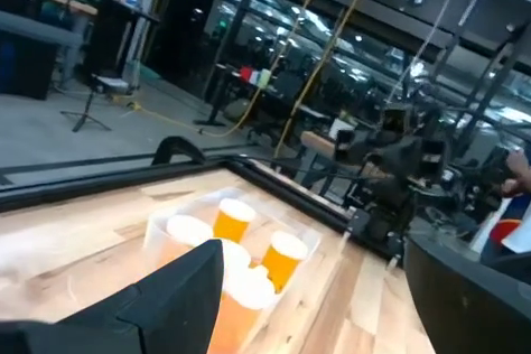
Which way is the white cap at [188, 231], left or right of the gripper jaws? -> Should be left.
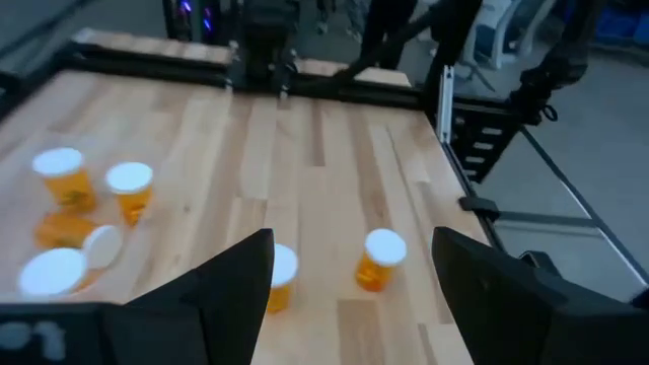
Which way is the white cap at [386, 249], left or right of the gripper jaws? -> Should be right.
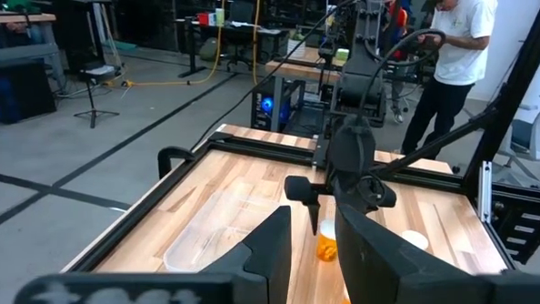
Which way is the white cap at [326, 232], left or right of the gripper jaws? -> Should be right.
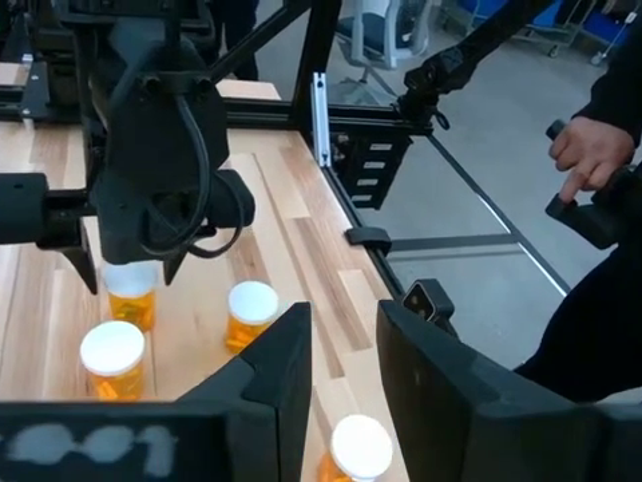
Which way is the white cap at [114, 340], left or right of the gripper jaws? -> Should be left.
